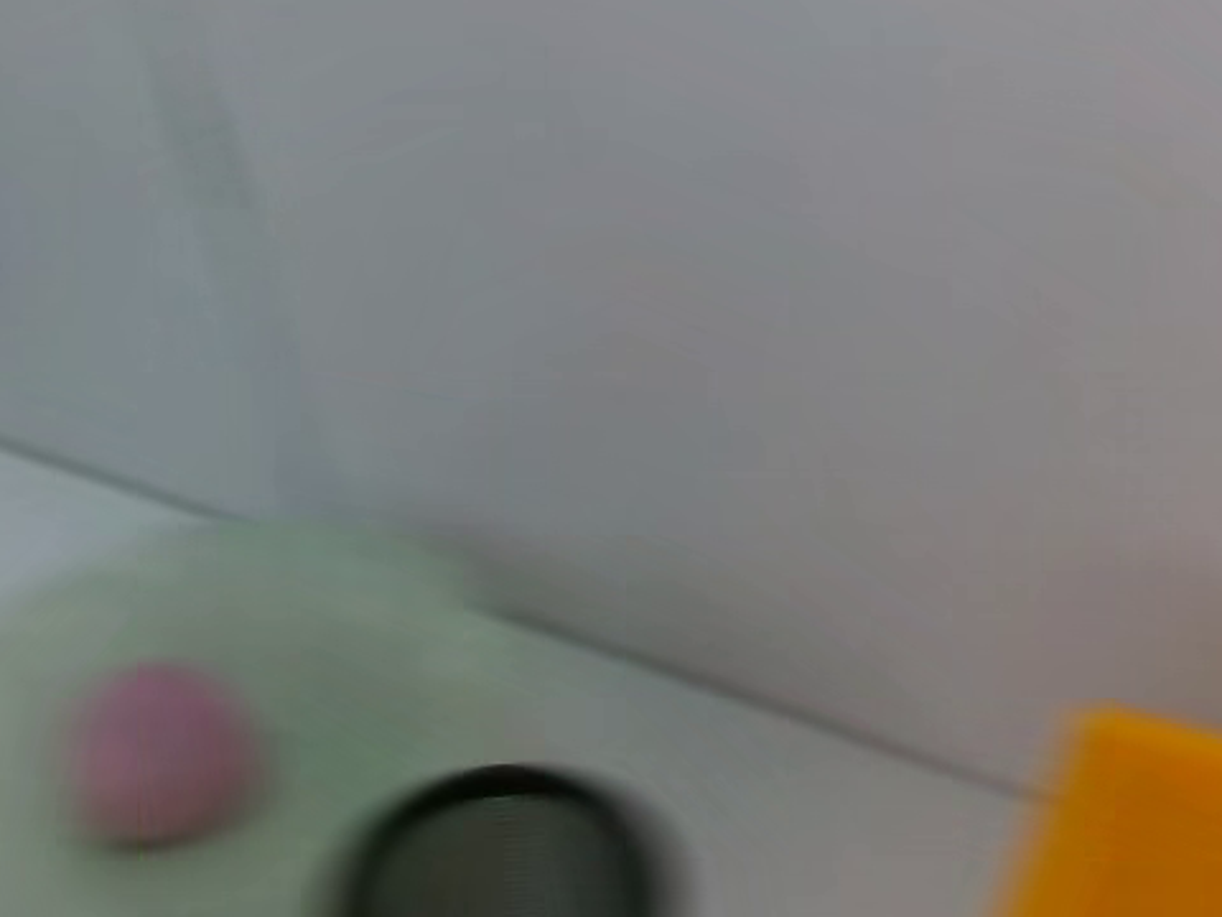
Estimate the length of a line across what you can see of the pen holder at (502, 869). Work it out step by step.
Actual size ≈ 7.3 cm
Opposite edges: (355, 853), (647, 853)
Apparent size = 647 - 355 = 292 px
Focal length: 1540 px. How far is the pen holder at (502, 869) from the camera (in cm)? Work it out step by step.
Depth = focal length * actual size / apparent size = 1540 * 7.3 / 292 = 38.5 cm
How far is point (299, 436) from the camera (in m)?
0.668
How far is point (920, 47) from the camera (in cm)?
39.3
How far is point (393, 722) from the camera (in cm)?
57.1
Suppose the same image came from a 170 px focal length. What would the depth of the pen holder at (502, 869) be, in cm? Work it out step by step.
Depth = focal length * actual size / apparent size = 170 * 7.3 / 292 = 4.2 cm
